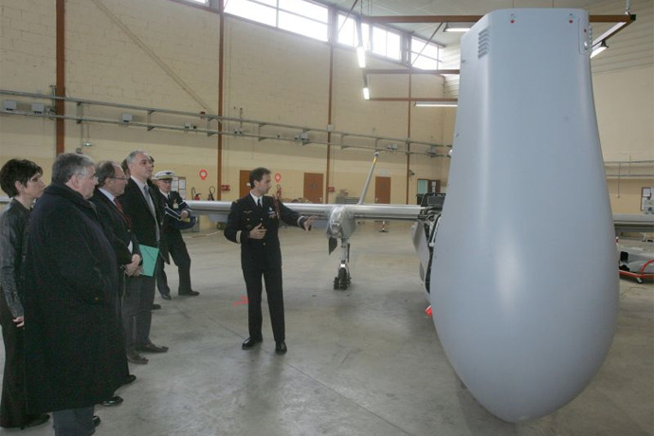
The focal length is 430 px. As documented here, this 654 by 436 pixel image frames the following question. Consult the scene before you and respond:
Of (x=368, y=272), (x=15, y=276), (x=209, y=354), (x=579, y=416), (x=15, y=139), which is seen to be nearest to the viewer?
(x=15, y=276)

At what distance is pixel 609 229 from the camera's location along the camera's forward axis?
1.78m

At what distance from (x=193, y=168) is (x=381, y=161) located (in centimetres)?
872

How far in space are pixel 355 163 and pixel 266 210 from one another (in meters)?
14.1

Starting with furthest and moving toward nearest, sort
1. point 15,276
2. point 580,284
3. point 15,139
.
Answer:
point 15,139 → point 15,276 → point 580,284

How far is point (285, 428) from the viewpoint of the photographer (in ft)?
8.91

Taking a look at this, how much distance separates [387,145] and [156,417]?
56.2 feet

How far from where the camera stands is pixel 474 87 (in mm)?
1963

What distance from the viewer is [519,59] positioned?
181 centimetres

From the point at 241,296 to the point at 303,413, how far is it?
3411 millimetres

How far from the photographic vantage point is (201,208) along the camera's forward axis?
21.1 ft

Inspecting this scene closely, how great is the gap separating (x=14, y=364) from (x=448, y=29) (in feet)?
21.9

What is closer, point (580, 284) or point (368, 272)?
point (580, 284)

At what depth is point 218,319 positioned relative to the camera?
506cm

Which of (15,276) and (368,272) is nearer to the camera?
(15,276)

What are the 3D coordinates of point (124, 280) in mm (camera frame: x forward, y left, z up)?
(3404, 1620, -497)

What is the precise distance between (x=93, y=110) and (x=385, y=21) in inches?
407

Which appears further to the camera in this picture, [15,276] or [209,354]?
[209,354]

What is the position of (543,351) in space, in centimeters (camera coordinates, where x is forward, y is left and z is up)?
(166, -84, -52)

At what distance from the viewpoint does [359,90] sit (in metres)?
17.5

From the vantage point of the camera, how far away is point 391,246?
11.8 meters

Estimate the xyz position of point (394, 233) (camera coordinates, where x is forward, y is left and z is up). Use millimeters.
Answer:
(15328, -2442, -564)

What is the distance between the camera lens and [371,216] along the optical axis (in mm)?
6125
